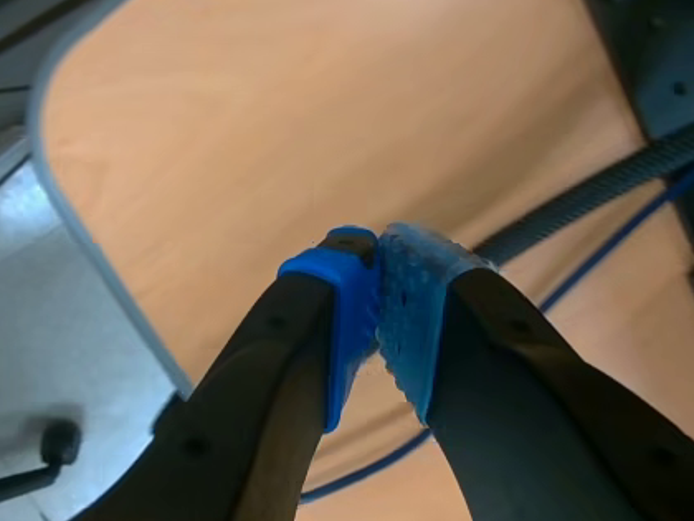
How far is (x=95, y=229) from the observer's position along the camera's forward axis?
282mm

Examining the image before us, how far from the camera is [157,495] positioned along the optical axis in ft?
0.201

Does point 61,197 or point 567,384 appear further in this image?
point 61,197

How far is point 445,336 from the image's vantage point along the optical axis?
103mm

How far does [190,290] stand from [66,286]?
78.9 centimetres

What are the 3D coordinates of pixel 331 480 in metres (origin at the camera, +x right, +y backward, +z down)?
(-0.008, -0.329, 0.109)

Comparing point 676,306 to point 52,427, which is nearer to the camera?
point 676,306

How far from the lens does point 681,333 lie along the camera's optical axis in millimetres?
326

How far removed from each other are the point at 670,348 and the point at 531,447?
0.283 metres

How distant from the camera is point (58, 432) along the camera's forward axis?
1030 millimetres

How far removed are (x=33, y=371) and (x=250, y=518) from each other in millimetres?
1085

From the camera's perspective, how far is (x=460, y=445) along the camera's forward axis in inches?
3.99

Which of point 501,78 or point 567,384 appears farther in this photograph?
point 501,78

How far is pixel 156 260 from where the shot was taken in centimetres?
28.9

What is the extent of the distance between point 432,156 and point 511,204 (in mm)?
43

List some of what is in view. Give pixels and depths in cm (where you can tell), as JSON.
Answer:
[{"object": "thin blue cable", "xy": [585, 265]}, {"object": "ribbed black hose", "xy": [660, 164], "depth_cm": 26.2}]

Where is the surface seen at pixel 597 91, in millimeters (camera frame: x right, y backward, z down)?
(111, -289, -75)

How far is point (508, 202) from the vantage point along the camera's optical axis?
0.298m
